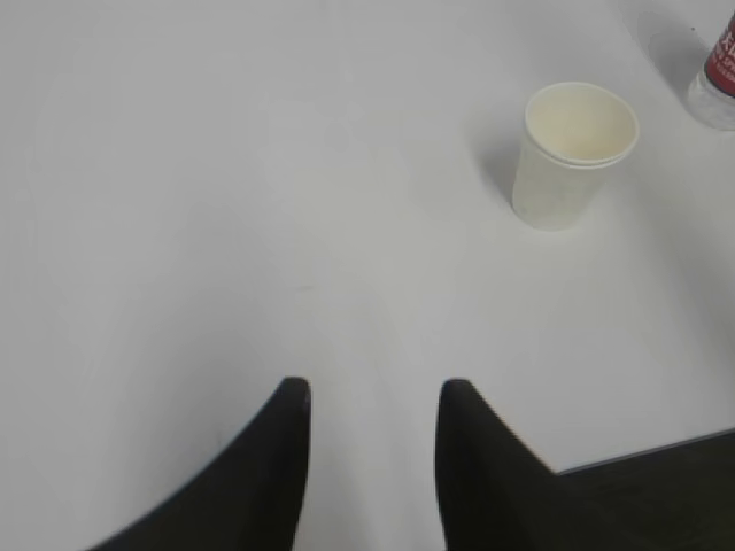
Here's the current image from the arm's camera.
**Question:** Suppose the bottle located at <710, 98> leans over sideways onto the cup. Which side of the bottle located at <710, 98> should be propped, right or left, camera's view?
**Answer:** left

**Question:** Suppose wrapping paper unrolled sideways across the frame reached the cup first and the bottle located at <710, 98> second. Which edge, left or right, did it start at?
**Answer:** left

